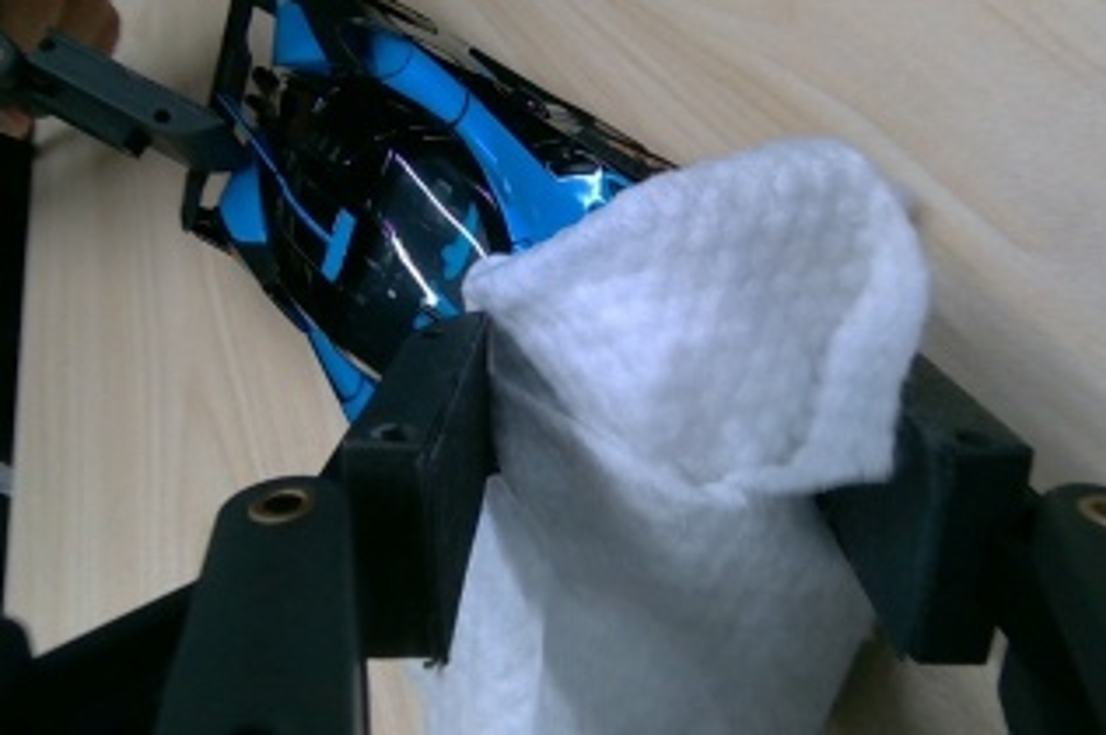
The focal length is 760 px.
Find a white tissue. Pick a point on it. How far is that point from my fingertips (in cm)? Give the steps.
Where the fingertips would meet: at (633, 359), depth ≈ 11.2 cm
White tissue: at (708, 330), depth ≈ 8.2 cm
Forward = object depth − fingertip depth = 8.2 − 11.2 = -3.0 cm
Right of the fingertips ≈ 0.6 cm
Down from the fingertips ≈ -0.5 cm
Total distance = √(forward² + right² + down²) = √((-3.0)² + 0.6² + (-0.5)²) = 3.1 cm
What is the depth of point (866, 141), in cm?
13.4
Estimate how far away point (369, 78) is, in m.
0.148
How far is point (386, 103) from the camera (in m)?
0.145
